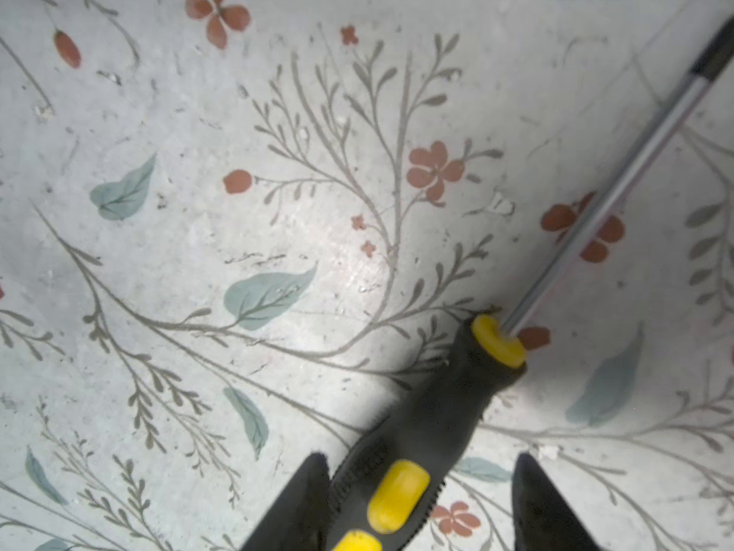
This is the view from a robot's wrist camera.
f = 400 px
The distance between the lens and the screwdriver at pixel (427, 426) is 97 mm.
The z-distance from the camera to the spot at pixel (302, 486) is 87 mm.
The spot at pixel (255, 79) appears at a camera distance of 94 mm.
